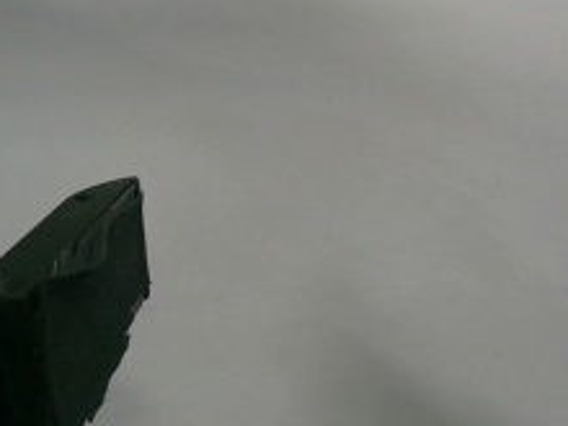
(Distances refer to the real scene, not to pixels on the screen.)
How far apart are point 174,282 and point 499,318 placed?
0.280 feet

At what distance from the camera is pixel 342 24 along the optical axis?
0.209 metres

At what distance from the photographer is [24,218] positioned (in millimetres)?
158

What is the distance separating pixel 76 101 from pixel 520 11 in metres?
0.174

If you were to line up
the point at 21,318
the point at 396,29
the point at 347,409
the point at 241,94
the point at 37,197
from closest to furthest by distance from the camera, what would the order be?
the point at 21,318 → the point at 347,409 → the point at 37,197 → the point at 241,94 → the point at 396,29

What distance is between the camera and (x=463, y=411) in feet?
0.436

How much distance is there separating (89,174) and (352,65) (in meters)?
0.096

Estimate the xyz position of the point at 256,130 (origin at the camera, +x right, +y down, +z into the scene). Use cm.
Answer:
(-0.8, -2.6, 17.8)

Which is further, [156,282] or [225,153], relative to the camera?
[225,153]

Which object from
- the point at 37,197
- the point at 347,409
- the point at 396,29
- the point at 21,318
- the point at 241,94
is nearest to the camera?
the point at 21,318

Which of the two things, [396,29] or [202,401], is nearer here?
[202,401]

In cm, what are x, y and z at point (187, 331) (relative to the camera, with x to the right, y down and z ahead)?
(-2.4, 2.9, 14.2)

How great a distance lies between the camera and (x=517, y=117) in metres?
0.186

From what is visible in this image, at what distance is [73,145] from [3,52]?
0.170ft

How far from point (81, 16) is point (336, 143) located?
0.355 ft

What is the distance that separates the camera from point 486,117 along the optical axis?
18.6 cm

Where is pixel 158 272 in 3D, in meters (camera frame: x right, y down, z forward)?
(-0.033, 0.015, 0.150)

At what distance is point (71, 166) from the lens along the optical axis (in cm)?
16.8

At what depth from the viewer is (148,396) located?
133 millimetres

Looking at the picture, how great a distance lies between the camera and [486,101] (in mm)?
190

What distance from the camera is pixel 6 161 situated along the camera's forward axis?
16.8 centimetres

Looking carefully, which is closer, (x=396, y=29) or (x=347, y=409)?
(x=347, y=409)

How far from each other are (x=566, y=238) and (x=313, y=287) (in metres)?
0.076
